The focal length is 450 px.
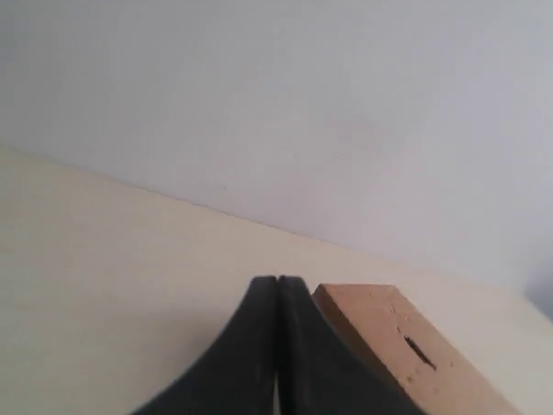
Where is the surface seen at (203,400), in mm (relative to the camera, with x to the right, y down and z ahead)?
(-10, 27, 66)

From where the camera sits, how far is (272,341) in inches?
3.58

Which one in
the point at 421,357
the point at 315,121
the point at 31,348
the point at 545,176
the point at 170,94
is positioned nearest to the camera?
the point at 31,348

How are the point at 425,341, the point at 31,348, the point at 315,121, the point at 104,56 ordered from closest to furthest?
the point at 31,348
the point at 425,341
the point at 104,56
the point at 315,121

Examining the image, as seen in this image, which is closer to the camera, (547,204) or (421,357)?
(421,357)

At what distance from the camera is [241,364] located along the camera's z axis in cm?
7.7

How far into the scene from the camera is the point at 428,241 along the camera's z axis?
0.924 m

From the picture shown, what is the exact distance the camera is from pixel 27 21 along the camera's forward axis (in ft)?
1.799

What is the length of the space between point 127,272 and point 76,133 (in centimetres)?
23.4

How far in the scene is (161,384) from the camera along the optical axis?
0.430 meters

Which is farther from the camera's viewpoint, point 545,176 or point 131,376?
point 545,176

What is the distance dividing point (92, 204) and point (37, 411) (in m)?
0.314

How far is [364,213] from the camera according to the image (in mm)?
845

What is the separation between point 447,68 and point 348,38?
180 millimetres

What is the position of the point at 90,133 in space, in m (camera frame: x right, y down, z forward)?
(-0.266, -0.106, 0.645)

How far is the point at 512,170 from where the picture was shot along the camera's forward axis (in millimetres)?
865

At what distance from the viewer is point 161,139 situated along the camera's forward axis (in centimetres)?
67.3

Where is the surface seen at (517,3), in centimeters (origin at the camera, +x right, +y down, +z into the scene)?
(36.2, -30.7, 67.2)

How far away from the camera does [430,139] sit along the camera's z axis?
78.2 cm

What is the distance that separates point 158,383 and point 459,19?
631 millimetres

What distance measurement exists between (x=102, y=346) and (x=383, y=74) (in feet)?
1.756

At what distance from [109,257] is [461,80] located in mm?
594

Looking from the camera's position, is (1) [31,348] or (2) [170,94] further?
(2) [170,94]
